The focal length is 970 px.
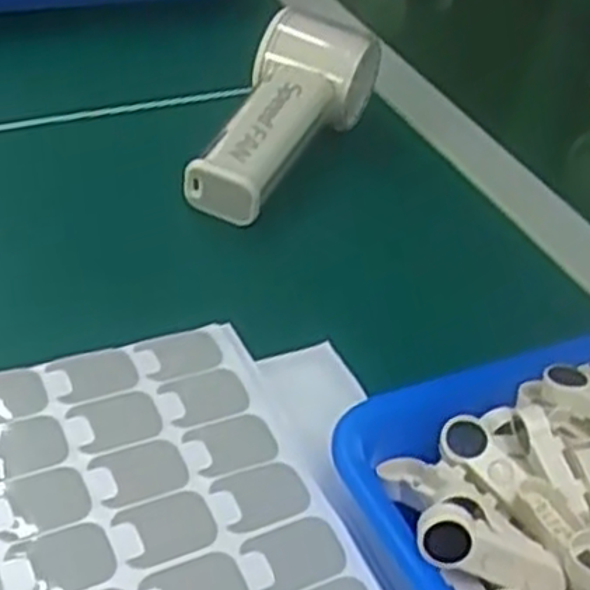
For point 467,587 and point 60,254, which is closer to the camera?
point 467,587

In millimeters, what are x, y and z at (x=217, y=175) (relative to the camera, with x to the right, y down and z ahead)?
(-38, -58, 474)

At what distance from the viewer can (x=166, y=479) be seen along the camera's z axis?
360 mm

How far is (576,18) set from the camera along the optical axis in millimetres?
1039

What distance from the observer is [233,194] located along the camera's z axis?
477mm

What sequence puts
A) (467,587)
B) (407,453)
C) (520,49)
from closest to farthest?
(467,587)
(407,453)
(520,49)

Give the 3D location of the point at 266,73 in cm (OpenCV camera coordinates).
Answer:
(-1.6, -12.4, 54.3)

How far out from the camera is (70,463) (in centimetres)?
36.1

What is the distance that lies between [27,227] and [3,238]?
0.052 ft

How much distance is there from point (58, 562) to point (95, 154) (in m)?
0.301

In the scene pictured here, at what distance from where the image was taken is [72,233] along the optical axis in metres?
0.626

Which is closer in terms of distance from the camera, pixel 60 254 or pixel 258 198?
pixel 258 198

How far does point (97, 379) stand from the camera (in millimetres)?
393

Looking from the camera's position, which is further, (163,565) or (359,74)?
(359,74)

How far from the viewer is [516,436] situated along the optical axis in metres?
0.381

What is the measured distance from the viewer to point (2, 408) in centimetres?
37.8

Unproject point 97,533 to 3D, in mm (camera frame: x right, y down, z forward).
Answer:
(-69, 83, 341)

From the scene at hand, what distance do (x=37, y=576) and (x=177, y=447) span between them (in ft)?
0.236

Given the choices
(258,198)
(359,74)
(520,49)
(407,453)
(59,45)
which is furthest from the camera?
(520,49)

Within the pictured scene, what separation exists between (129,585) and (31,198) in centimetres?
32.2

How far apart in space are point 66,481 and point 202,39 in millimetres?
354

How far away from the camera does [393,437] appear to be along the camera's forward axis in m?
0.375

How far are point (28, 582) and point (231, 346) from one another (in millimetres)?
140
